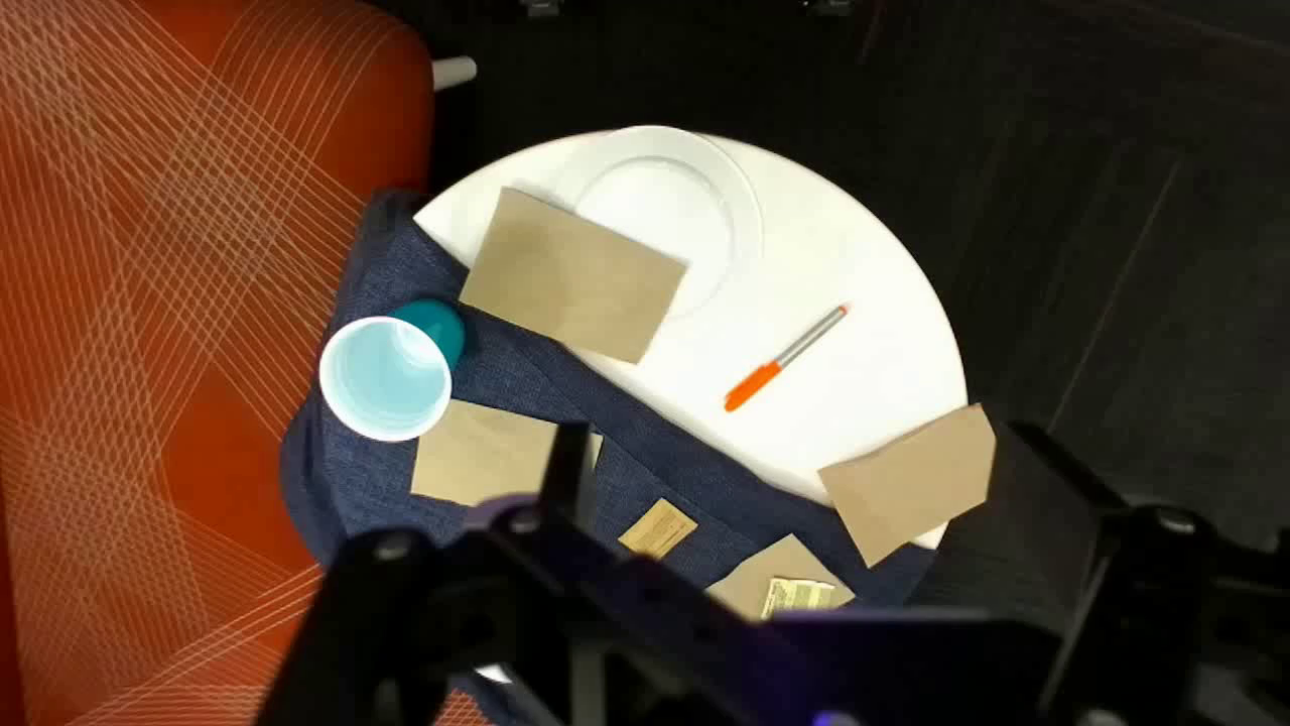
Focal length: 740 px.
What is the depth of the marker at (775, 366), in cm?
64.5
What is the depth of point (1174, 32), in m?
1.209
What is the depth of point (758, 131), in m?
1.284
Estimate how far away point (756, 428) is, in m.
0.679
